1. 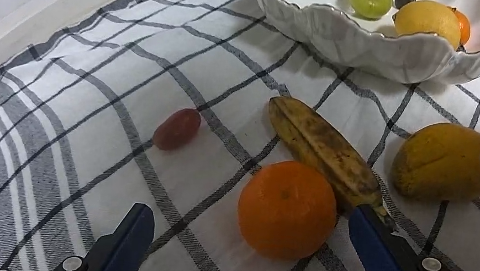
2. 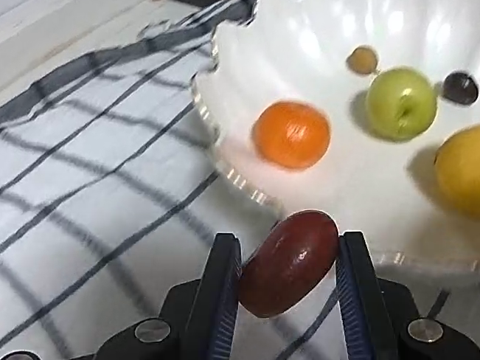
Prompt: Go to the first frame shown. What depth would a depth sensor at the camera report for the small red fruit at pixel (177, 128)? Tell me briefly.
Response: Roughly 17.0 centimetres from the viewpoint.

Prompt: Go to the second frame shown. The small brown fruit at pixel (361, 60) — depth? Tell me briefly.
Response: 35.8 centimetres or so.

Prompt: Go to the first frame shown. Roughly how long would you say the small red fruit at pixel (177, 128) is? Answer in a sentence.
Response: I'd say 3.5 centimetres.

